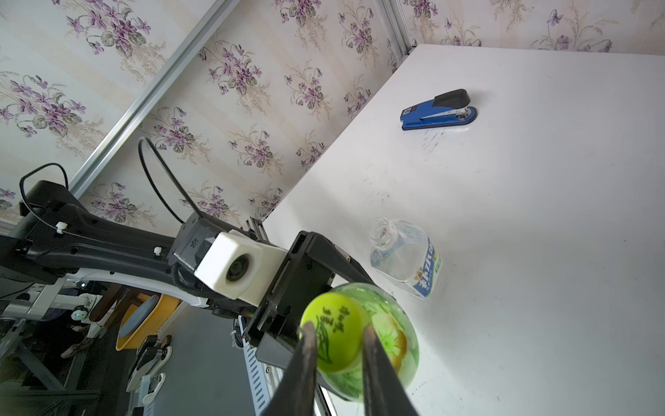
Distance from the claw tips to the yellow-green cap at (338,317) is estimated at 9 millimetres.
